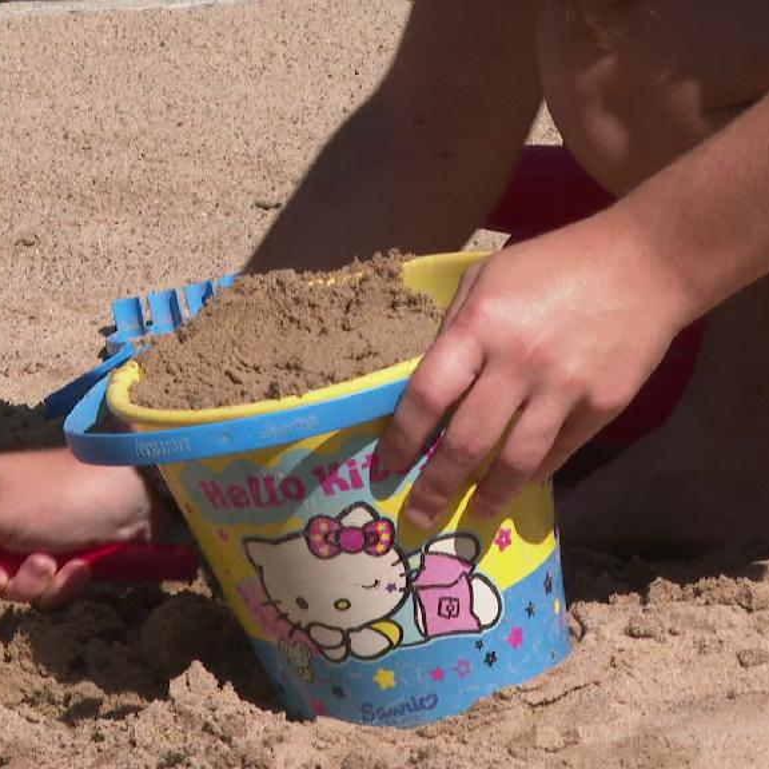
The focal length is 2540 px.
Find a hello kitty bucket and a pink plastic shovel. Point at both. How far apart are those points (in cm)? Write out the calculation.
Hello kitty bucket: at (354, 548), depth ≈ 93.1 cm
Pink plastic shovel: at (96, 560), depth ≈ 115.7 cm
Gap across the image ≈ 10.7 cm
Depth gap = 115.7 - 93.1 = 22.6 cm
Distance = √(gap across the image² + depth gap²) = √(10.7² + 22.6²) = 25.0 cm
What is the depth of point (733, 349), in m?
1.198
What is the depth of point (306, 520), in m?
0.927
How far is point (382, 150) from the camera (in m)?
1.227
